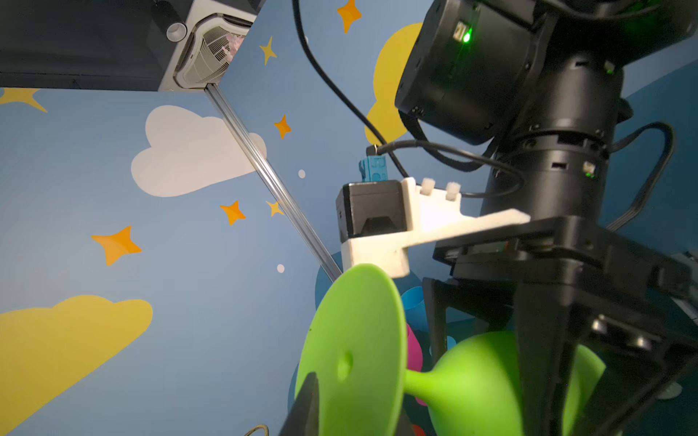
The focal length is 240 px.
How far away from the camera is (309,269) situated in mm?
798

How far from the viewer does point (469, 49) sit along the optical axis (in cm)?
12.3

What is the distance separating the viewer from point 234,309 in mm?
571

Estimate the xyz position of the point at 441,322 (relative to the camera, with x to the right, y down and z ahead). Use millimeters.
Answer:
(69, 52, 171)

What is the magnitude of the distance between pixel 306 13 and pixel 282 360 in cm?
77.4

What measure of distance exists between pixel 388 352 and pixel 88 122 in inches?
27.59

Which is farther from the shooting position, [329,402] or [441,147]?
[441,147]

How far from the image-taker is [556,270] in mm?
93

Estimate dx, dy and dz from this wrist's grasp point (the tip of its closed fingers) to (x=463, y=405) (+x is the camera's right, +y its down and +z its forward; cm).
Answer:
(5.1, 1.3, 0.9)

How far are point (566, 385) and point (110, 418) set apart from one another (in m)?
0.555

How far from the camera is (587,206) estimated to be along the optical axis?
0.390 ft

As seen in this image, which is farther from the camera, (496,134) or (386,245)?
(496,134)

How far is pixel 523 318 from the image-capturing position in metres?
0.101

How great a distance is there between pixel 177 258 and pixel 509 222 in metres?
0.586

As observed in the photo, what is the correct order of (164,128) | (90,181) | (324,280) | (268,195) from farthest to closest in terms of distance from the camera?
(324,280) > (268,195) > (164,128) > (90,181)

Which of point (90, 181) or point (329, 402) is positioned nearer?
point (329, 402)

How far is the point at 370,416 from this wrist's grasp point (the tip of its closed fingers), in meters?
0.026

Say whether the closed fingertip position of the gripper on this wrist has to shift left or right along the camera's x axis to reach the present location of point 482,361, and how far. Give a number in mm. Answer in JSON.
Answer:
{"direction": "right", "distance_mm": 63}

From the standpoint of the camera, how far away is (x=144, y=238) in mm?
484

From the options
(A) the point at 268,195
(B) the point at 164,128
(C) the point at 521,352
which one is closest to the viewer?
(C) the point at 521,352

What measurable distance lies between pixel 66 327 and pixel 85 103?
1.336ft

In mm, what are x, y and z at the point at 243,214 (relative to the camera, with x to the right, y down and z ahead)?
(-278, -72, 678)

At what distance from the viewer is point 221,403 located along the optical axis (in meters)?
0.488

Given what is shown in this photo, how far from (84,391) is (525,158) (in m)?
0.588

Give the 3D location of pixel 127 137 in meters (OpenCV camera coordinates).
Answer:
(-0.461, -0.211, 0.524)

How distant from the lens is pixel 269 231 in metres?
0.725

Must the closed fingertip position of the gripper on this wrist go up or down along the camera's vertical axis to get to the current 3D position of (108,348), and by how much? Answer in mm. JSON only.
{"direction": "down", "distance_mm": 106}
